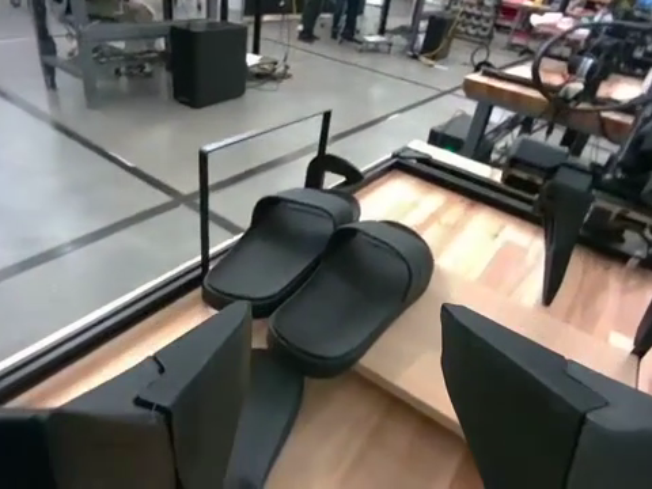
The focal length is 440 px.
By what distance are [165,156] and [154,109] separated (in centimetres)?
87.6

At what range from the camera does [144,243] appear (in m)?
2.00

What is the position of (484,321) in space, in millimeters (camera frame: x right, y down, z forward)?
(33, 16, 94)

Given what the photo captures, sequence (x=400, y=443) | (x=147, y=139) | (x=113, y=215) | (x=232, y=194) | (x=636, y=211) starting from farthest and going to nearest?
(x=147, y=139) > (x=232, y=194) > (x=113, y=215) > (x=400, y=443) > (x=636, y=211)

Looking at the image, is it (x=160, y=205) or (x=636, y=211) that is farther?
(x=160, y=205)

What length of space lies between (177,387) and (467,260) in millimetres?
622

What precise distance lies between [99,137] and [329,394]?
2.96 meters

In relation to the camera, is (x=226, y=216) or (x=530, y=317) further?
(x=226, y=216)

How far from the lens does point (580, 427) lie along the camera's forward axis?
0.191 ft

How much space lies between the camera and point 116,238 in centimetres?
200.6

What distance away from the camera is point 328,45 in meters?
5.75

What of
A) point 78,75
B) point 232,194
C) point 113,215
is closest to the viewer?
point 113,215

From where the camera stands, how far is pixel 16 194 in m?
2.18

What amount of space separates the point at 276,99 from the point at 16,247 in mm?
2655

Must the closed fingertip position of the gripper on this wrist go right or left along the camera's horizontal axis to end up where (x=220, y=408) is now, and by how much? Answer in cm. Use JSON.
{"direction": "left", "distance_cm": 2.6}

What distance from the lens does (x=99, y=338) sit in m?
0.42

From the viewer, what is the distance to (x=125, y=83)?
373.0 cm

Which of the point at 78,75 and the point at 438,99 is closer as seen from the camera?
the point at 78,75

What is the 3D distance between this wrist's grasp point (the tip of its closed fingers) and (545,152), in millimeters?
250

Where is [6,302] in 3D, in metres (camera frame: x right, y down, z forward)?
(-1.199, 0.217, 1.596)

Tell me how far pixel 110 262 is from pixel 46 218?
1.638 feet

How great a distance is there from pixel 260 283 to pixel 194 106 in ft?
11.36

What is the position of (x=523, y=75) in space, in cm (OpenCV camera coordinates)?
(81.8, -70.1, 184.4)

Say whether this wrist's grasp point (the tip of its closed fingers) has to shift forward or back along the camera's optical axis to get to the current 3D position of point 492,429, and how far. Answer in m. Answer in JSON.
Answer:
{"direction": "back", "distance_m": 0.029}

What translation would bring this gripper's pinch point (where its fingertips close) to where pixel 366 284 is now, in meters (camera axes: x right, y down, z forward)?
(0.033, 0.020, 0.334)

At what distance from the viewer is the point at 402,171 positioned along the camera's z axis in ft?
2.84

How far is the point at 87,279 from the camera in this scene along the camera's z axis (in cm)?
176.1
